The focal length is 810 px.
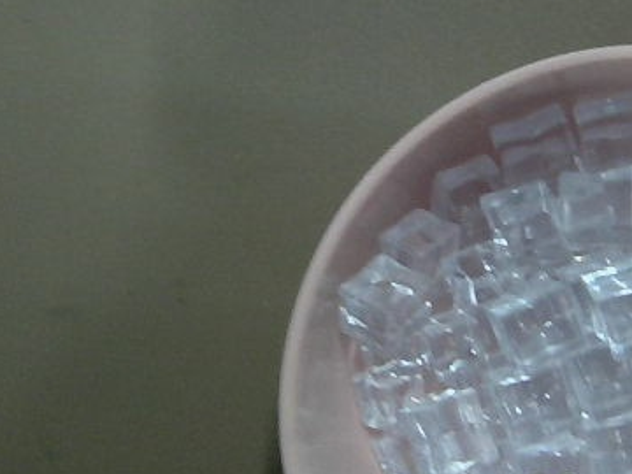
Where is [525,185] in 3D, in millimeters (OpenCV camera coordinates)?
(67, -16, 254)

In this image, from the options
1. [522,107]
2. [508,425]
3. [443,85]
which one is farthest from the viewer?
[443,85]

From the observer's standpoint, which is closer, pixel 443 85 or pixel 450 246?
pixel 450 246

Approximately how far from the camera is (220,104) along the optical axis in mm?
319

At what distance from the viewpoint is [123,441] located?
33.2 cm

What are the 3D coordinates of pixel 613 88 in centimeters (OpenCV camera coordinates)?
(9.0, -4.5, 23.9)

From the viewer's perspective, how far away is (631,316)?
0.258m

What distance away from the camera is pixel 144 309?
1.072 feet

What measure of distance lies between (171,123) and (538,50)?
14.7 cm

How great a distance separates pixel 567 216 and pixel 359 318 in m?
0.075

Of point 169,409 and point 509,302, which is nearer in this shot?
point 509,302

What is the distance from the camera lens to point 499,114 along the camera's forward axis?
0.792 ft

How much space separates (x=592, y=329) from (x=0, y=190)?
228 millimetres

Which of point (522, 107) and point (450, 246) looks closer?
point (522, 107)

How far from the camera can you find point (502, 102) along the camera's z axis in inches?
9.05

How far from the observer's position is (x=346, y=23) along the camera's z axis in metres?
0.314

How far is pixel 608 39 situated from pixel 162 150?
0.593ft

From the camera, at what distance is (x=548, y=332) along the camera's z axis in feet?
0.858

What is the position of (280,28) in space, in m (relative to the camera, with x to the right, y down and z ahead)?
(-0.014, -0.082, 0.315)

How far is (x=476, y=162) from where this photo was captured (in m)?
0.266

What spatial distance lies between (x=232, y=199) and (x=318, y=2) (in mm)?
84

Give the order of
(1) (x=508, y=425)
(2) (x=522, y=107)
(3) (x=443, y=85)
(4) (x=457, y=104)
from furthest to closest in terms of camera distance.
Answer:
(3) (x=443, y=85)
(1) (x=508, y=425)
(2) (x=522, y=107)
(4) (x=457, y=104)

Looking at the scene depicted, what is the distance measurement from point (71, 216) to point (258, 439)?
0.377 ft
